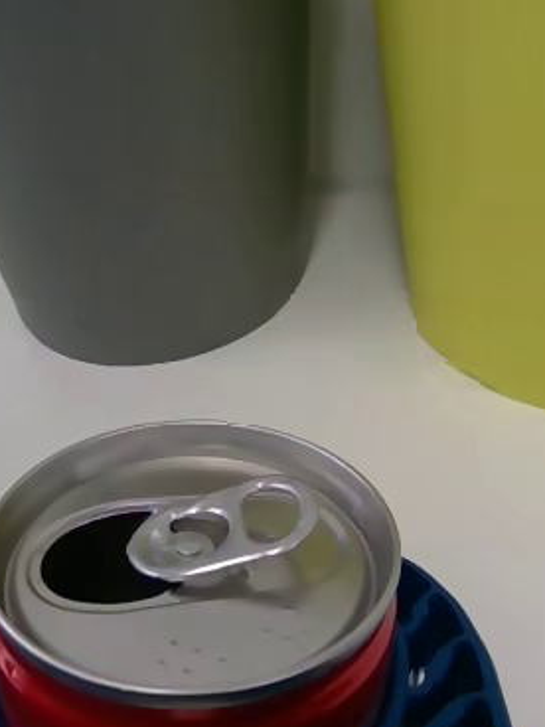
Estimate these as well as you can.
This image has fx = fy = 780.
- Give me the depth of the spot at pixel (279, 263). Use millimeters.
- 367 millimeters
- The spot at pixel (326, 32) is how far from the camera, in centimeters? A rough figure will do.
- 41 centimeters
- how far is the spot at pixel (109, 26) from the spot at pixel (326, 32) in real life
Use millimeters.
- 191 millimeters
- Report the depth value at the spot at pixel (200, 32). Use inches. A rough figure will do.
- 10 inches
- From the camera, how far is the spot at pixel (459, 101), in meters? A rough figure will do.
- 0.25 meters
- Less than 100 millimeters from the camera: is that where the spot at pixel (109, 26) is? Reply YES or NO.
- NO
